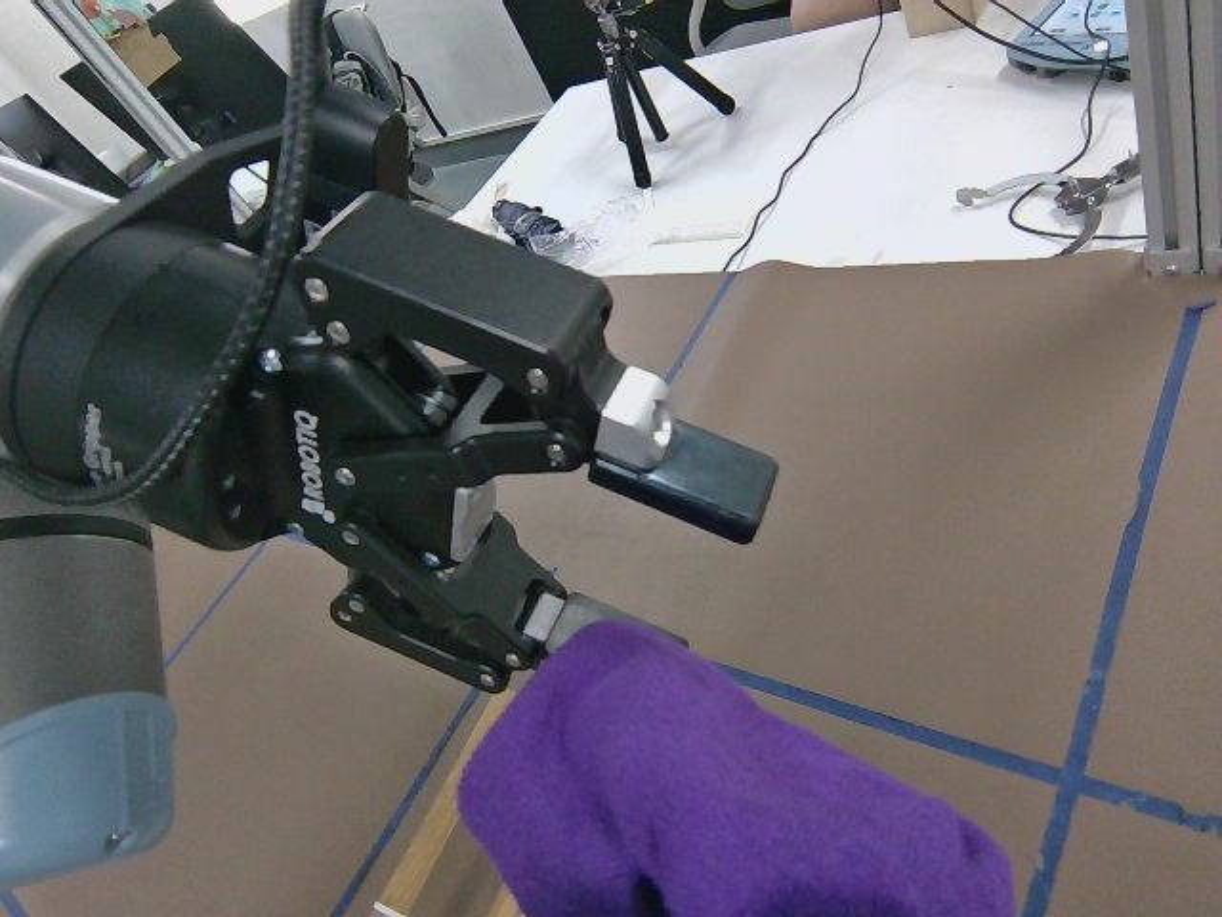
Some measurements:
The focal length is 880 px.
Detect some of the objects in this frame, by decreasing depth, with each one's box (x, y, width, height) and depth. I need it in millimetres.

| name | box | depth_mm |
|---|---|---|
| clear plastic bag | [493, 195, 154, 74] | 1267 |
| black tripod | [584, 0, 151, 189] | 1251 |
| metal clamp | [957, 153, 183, 101] | 847 |

